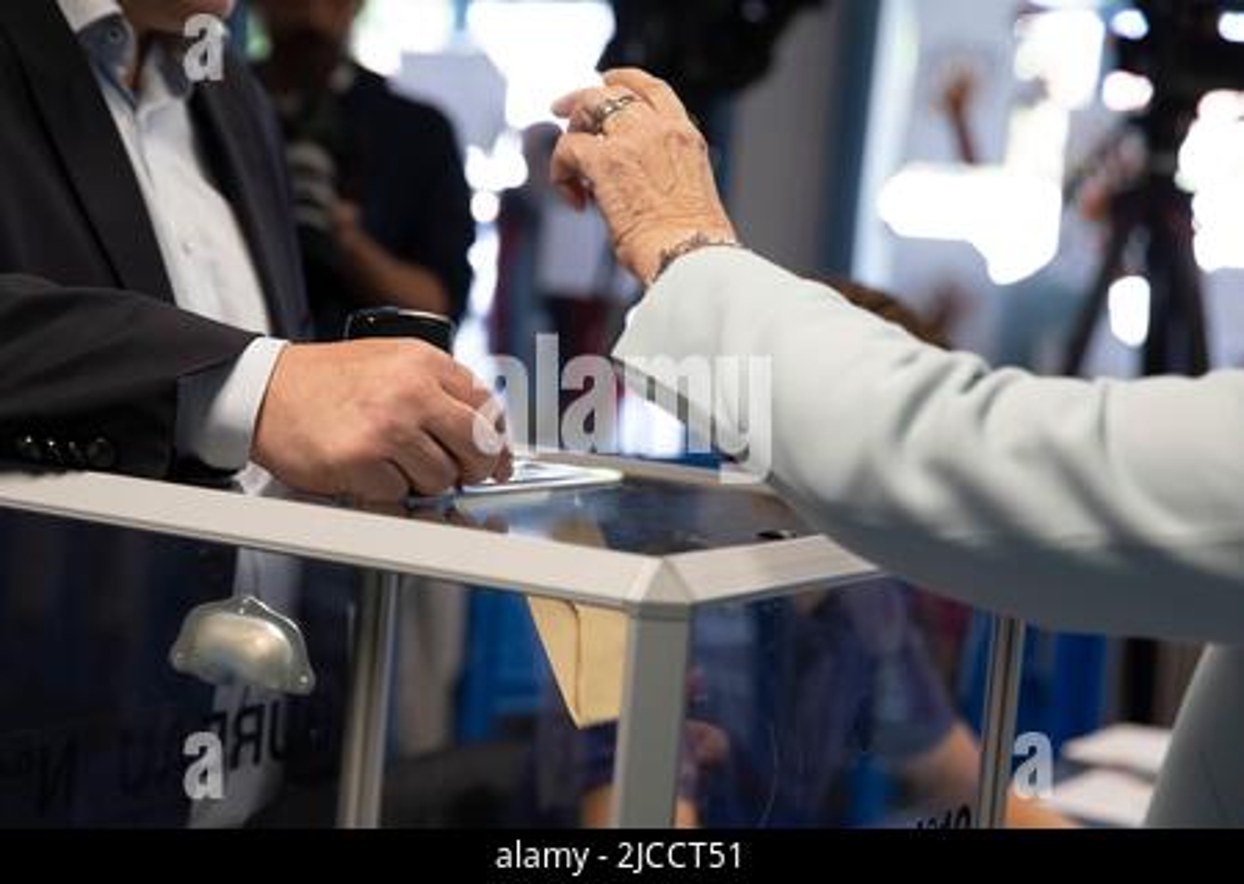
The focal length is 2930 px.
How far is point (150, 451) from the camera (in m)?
1.42
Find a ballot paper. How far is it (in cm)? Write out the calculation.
Position in the image: (584, 645)
Edge pixels: (568, 523), (592, 725)
Apparent size = sqrt((592 - 568)^2 + (725 - 523)^2) = 203 px
Real size ≈ 8.5 cm
Distance from the camera = focal length * real size / apparent size = 2930 * 8.5 / 203 = 122.7 cm
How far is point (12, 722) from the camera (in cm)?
151.4
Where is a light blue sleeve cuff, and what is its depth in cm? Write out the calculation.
Position in the image: (228, 407)
Edge pixels: (197, 457), (269, 338)
Apparent size = sqrt((269 - 197)^2 + (457 - 338)^2) = 139 px
Real size ≈ 6.9 cm
Distance from the camera = focal length * real size / apparent size = 2930 * 6.9 / 139 = 145.4 cm
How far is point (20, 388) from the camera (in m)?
1.43
